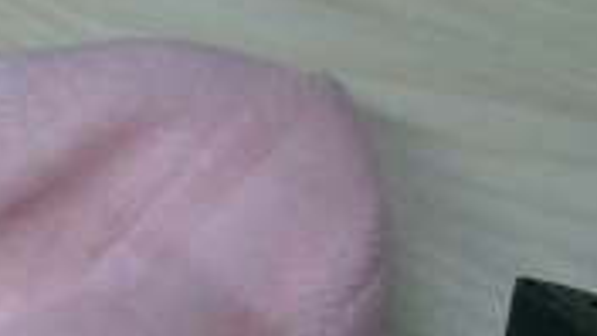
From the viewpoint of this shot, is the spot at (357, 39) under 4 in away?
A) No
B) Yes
A
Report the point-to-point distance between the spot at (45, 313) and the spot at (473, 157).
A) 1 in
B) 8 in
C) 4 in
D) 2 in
C
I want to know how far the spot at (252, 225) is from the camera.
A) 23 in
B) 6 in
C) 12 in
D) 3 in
B
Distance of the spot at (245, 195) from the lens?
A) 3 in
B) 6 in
B
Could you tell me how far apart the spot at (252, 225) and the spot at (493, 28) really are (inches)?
4 in
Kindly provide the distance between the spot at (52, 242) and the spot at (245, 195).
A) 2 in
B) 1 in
A
